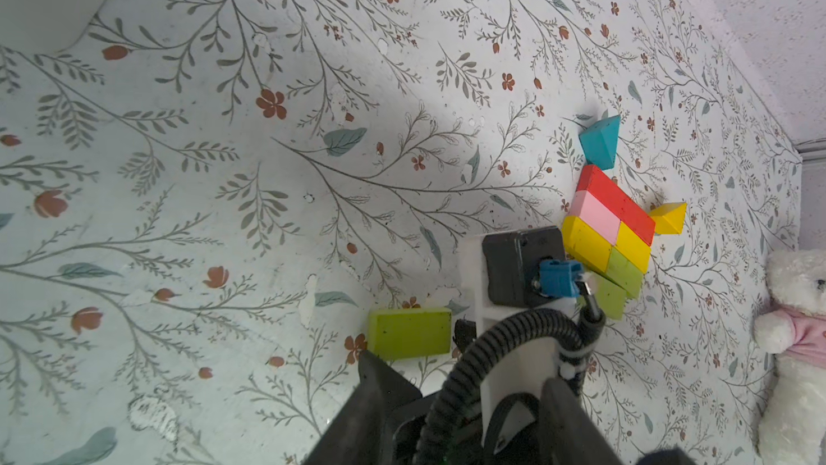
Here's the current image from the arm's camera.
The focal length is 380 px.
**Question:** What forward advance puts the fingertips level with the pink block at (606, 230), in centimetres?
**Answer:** Approx. 26.4 centimetres.

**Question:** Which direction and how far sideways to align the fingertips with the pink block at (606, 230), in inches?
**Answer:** 5.7 inches right to line up with the pink block at (606, 230).

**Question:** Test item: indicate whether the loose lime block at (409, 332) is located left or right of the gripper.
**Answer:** It's left for the loose lime block at (409, 332).

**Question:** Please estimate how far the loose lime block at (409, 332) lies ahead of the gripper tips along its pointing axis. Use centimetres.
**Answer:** About 12.9 centimetres along the axis.

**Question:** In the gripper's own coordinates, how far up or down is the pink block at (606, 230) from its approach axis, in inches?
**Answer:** The up/down move of the end effector in its own frame that lines it up with the pink block at (606, 230) is 4.9 inches down.

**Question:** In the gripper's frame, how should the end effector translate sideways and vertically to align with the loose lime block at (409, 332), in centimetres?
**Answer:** The in-plane displacement from the gripper axis to the loose lime block at (409, 332) amounts to 4.0 centimetres left and 11.6 centimetres down.

